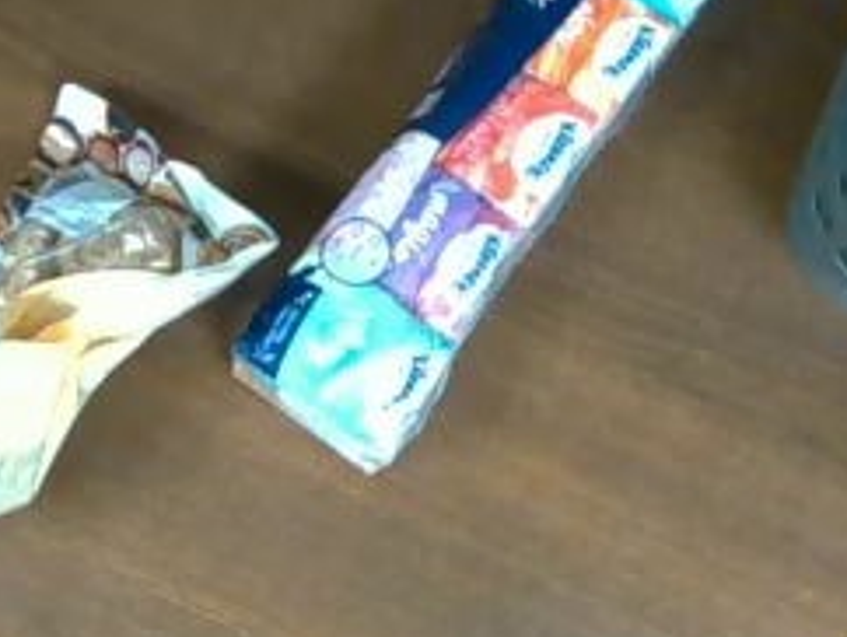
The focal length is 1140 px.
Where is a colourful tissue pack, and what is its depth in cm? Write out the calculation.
Position in the image: (358, 330)
Edges: (420, 105), (557, 207)
Size in the image = sqrt((557 - 420)^2 + (207 - 105)^2) = 171 px
Real size: about 6.7 cm
Depth = focal length * real size / size in the image = 1140 * 6.7 / 171 = 44.7 cm
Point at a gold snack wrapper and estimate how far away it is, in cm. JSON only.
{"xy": [117, 243], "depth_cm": 43.2}
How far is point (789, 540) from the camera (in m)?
0.471
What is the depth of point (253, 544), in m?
0.462
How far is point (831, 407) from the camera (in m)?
0.484
